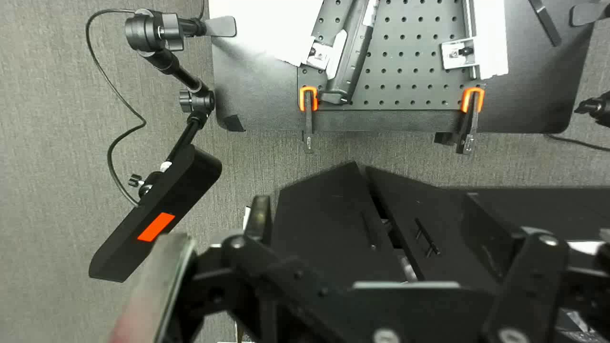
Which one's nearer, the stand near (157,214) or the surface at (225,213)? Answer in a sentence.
The stand near (157,214) is closer.
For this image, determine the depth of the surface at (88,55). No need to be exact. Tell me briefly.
About 136 cm from the camera.
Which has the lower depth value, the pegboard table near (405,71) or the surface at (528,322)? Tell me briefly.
The surface at (528,322), it seems.
